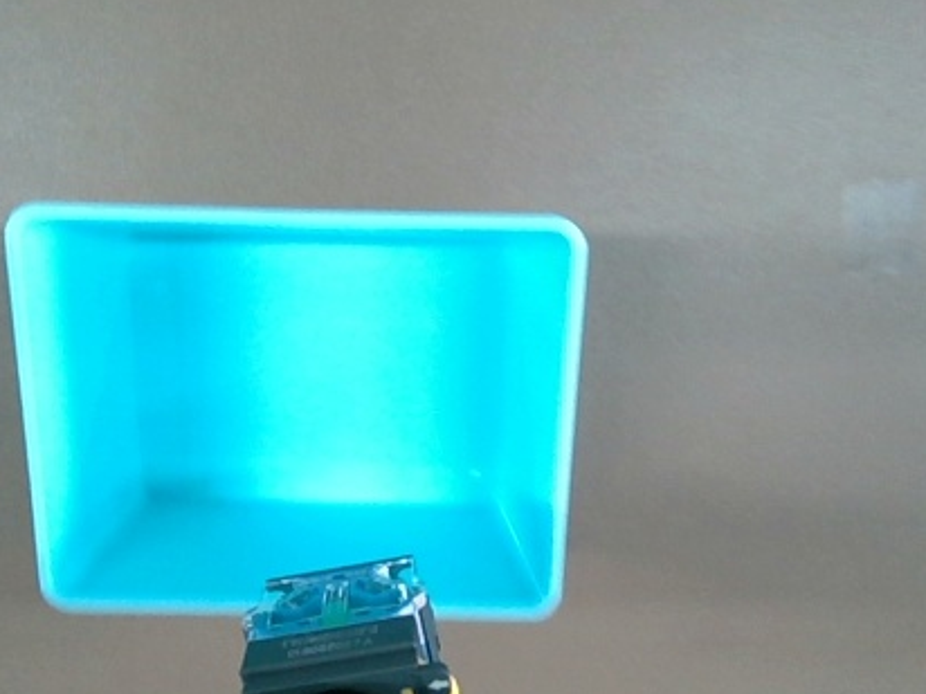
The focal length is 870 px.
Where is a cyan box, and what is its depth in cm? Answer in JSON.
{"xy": [268, 391], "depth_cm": 29.9}
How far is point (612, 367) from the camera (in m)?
0.296
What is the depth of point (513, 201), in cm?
28.1
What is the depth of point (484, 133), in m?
0.276
